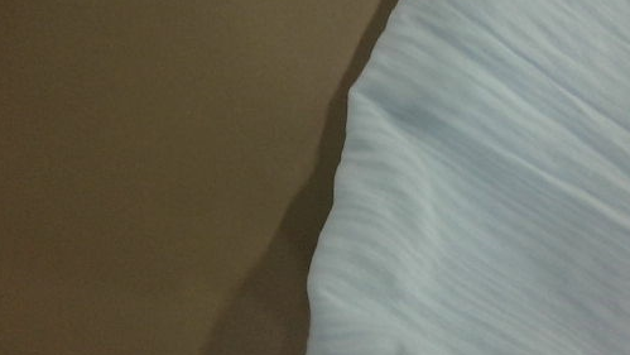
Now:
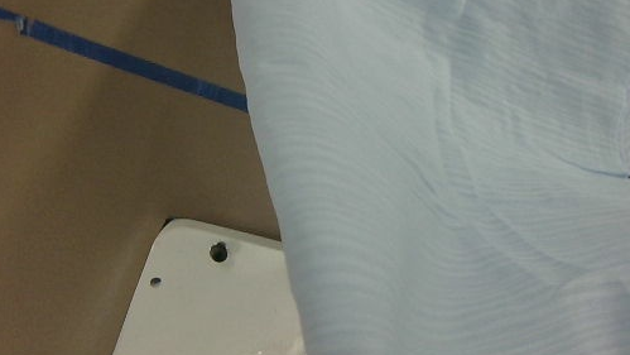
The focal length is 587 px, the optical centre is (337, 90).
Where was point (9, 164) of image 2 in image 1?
out of view
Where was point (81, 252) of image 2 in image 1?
out of view
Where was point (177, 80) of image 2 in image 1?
out of view
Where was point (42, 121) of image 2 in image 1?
out of view
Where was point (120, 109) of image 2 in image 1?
out of view
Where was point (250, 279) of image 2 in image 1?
out of view
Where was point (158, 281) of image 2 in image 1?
out of view
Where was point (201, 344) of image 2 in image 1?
out of view
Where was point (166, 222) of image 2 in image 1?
out of view
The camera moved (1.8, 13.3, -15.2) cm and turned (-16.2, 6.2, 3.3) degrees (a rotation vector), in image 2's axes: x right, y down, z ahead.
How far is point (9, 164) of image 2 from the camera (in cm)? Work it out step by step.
Match in image 1: out of view, so can't triangulate
Depth: about 34.5 cm
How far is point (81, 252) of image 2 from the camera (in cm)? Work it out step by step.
Match in image 1: out of view, so can't triangulate
Depth: about 36.7 cm
